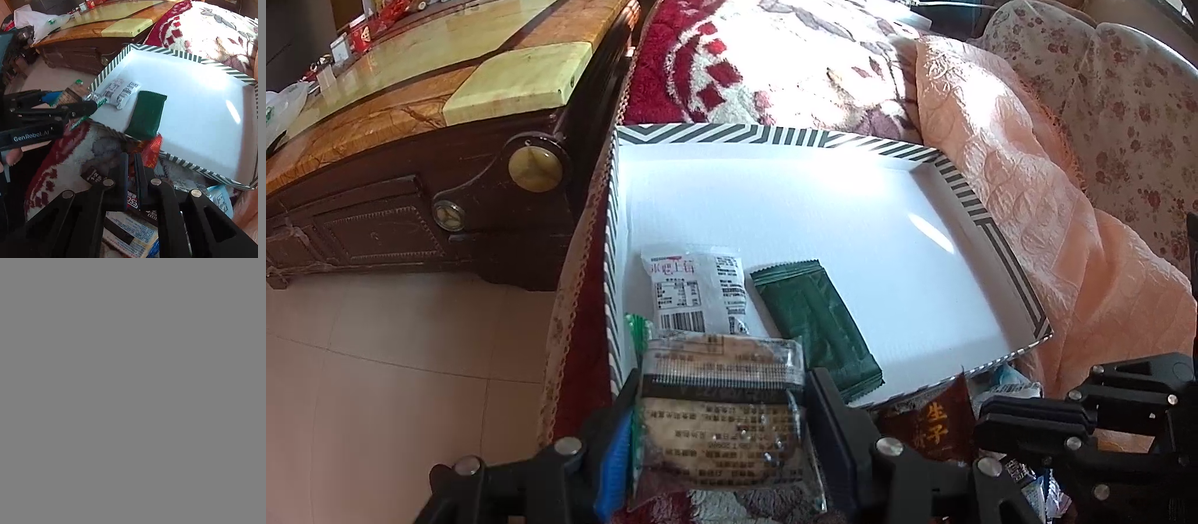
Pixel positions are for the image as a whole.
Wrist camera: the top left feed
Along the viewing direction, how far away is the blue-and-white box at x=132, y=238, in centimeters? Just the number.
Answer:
11.0
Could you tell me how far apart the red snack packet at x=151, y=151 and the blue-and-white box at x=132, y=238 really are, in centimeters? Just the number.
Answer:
10.7
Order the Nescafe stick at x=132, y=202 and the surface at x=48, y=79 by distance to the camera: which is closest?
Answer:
Nescafe stick at x=132, y=202
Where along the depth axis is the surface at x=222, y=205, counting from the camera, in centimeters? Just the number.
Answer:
12.2
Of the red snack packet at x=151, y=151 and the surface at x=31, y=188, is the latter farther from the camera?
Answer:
Yes
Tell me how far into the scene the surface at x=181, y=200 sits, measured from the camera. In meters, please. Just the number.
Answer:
0.067
